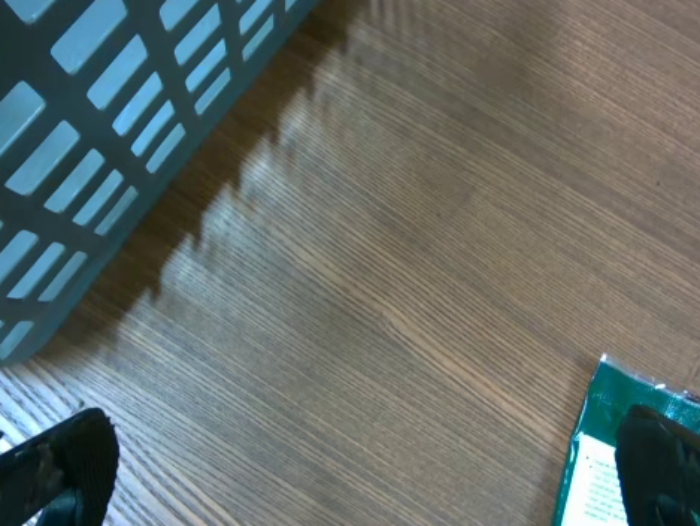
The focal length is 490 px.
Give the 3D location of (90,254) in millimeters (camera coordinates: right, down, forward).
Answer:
(-127, -4, 242)

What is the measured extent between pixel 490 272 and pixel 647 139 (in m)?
0.14

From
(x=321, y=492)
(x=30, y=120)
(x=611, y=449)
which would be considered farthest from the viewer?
(x=321, y=492)

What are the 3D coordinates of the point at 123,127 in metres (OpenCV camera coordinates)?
(-0.091, -0.054, 0.198)

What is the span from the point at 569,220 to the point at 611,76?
0.11 meters

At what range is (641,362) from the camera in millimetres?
268

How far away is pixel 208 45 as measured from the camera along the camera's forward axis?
216mm

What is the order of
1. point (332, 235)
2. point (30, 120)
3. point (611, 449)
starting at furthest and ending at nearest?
point (332, 235)
point (30, 120)
point (611, 449)

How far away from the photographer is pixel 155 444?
0.832 feet

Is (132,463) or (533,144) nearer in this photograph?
(132,463)

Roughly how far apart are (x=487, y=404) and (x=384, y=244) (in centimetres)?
10.5

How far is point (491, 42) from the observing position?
1.020ft

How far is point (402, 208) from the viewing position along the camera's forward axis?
0.28 m

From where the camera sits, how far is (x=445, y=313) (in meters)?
0.27

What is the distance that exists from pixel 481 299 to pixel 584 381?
73 millimetres

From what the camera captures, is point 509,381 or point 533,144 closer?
point 509,381

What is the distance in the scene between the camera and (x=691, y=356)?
10.61 inches

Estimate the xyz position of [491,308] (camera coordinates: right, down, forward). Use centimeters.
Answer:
(8.1, 2.6, 27.3)

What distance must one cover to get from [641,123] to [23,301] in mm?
355

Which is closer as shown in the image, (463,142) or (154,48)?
(154,48)

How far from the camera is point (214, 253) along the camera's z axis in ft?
0.91

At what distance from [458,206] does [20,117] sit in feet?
0.70

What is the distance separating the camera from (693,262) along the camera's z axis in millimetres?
282
